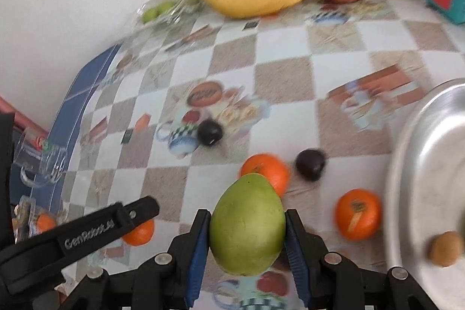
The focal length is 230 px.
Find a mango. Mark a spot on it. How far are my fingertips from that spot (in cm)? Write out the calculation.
Where the fingertips would meet: pixel (246, 220), depth: about 12.9 cm
Mango: pixel (248, 225), depth: about 9.8 cm
Forward = object depth - fingertip depth = 9.8 - 12.9 = -3.1 cm
Right of the fingertips: about 0.0 cm
Down from the fingertips: about -0.7 cm
Total distance = sqrt(forward^2 + right^2 + down^2) = sqrt((-3.1)^2 + 0.0^2 + (-0.7)^2) = 3.2 cm
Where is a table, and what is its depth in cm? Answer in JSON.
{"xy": [283, 79], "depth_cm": 23.3}
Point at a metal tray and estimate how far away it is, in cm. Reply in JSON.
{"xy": [433, 131], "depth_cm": 14.5}
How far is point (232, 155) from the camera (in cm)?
22.2
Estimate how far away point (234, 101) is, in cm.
24.8
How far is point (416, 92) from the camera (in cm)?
17.0
